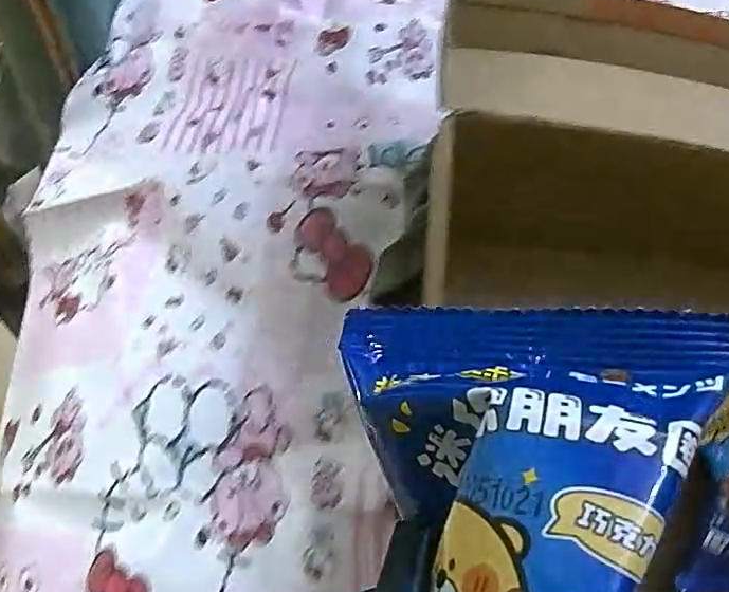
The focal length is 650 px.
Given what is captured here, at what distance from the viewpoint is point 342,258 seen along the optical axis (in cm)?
36.1

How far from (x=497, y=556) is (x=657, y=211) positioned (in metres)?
0.24

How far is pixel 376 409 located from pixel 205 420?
0.22 m

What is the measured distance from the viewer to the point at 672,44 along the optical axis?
365 mm

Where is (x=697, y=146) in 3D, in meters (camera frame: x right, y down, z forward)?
(0.127, -0.063, 0.228)

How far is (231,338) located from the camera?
34.1 centimetres

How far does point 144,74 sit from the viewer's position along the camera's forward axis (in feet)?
1.52

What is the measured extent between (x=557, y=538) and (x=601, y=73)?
0.31 meters

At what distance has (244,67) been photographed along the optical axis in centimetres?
46.9

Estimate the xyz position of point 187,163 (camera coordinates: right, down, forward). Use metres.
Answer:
(-0.118, -0.088, 0.415)

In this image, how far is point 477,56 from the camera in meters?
0.34

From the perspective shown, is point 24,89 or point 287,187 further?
point 24,89

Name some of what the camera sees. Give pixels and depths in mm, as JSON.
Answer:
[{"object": "box", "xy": [708, 234], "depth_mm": 284}]

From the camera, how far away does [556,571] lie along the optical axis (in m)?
0.08

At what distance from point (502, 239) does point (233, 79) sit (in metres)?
0.26

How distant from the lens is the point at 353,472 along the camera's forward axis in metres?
0.30

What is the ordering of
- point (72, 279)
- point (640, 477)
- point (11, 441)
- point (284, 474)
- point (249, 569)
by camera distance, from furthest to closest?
point (72, 279) → point (11, 441) → point (284, 474) → point (249, 569) → point (640, 477)

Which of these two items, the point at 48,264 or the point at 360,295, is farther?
the point at 48,264
